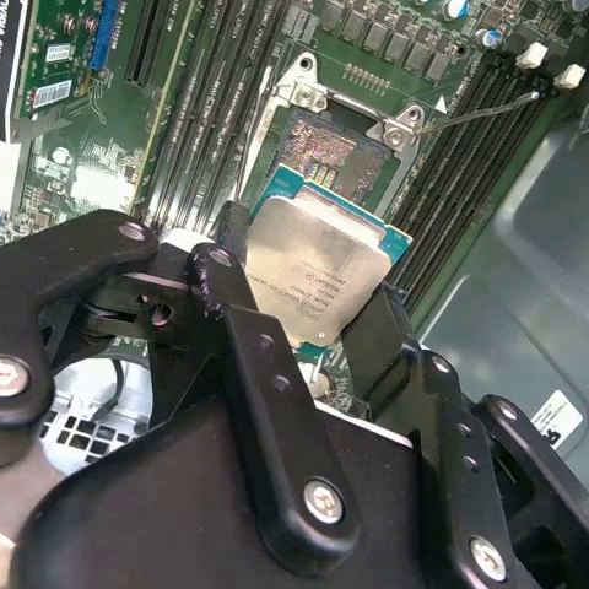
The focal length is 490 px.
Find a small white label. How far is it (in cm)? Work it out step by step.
Pixel: (557, 417)
Edges: (542, 405), (570, 432)
Size in the image = √((570 − 542)² + (432 − 405)²) = 39 px
Real size ≈ 1.4 cm
Distance = focal length × real size ÷ size in the image = 490 × 1.4 ÷ 39 = 17.6 cm
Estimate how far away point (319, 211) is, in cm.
14.1
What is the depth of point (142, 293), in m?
0.104
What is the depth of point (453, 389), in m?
0.112
